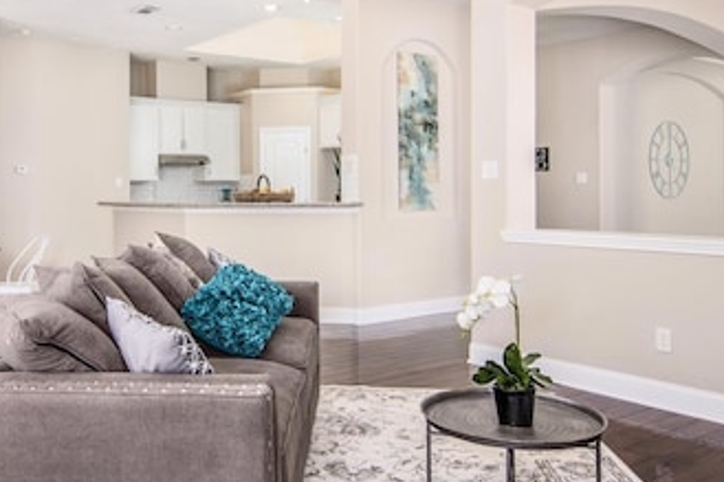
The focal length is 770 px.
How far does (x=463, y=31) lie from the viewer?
7143 millimetres

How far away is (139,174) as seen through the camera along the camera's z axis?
898cm

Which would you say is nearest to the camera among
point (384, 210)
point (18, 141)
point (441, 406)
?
point (441, 406)

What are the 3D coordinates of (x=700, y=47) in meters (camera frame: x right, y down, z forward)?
(3.09, -1.81, 7.49)

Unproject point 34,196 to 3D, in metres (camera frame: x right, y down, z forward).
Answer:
(-3.56, -0.47, 7.97)

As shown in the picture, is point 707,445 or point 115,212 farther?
point 115,212

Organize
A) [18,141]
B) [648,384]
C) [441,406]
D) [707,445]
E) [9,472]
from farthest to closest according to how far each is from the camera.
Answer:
1. [18,141]
2. [648,384]
3. [707,445]
4. [441,406]
5. [9,472]

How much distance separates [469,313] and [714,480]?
52.8 inches

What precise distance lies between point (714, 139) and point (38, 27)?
686 centimetres

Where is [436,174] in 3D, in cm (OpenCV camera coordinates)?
(64, -60, 700)

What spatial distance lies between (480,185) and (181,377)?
338cm

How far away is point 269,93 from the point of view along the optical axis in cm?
969

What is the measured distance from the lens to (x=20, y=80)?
779cm

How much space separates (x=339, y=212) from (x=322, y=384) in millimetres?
2142

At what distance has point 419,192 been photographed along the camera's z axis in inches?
270

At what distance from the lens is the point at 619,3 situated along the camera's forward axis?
544 centimetres

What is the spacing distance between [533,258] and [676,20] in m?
2.42

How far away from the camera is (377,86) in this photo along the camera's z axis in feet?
21.2

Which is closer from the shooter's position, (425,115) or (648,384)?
(648,384)

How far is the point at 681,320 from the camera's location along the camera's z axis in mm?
4353

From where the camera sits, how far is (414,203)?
270 inches

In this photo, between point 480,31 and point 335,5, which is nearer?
point 480,31

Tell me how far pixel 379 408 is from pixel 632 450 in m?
1.16
